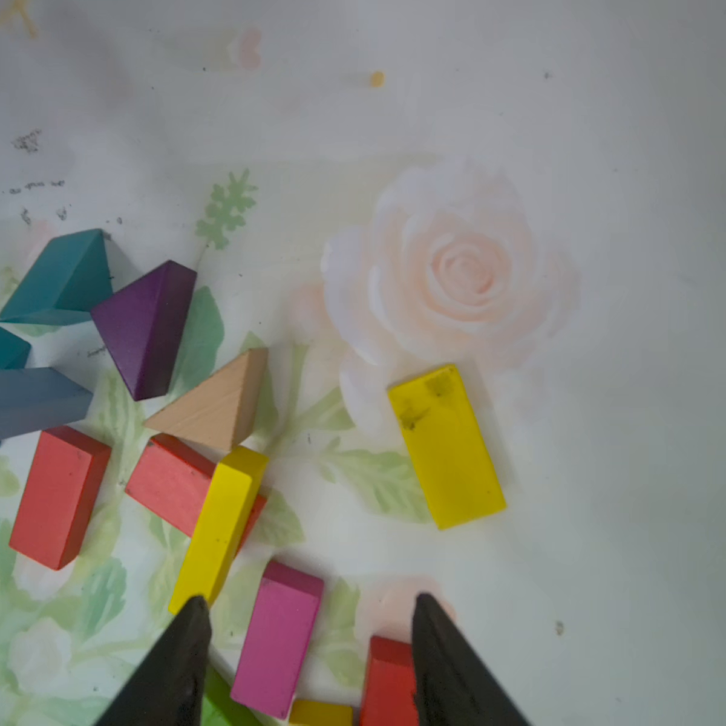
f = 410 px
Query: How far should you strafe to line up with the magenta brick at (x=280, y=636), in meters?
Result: Left: 0.014 meters
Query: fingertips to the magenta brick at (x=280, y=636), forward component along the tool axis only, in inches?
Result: Approximately 2.2 inches
